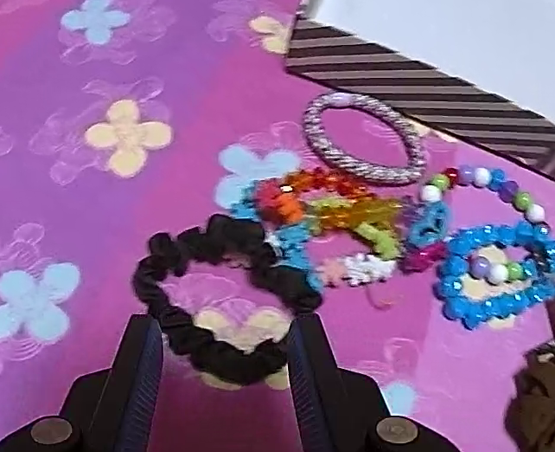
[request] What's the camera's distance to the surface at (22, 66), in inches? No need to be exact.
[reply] 10 in
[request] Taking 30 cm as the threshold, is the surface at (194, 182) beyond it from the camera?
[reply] no
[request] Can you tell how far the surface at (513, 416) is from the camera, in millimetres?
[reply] 202 mm
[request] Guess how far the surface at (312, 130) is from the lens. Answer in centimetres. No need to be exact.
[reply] 25 cm
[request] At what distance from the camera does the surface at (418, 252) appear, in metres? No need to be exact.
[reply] 0.22 m
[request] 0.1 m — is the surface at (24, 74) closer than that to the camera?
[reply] no
